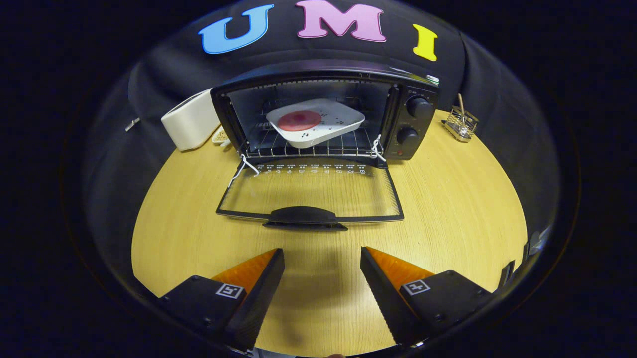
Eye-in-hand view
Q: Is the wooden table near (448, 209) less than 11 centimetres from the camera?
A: no
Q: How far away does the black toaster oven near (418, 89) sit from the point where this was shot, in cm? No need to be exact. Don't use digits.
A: fifteen centimetres
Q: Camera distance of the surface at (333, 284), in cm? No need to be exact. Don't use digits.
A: sixteen centimetres
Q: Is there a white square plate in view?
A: yes
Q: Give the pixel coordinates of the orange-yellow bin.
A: not found
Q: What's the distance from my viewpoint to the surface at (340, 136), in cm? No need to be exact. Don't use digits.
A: twenty-six centimetres
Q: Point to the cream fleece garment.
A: not in frame
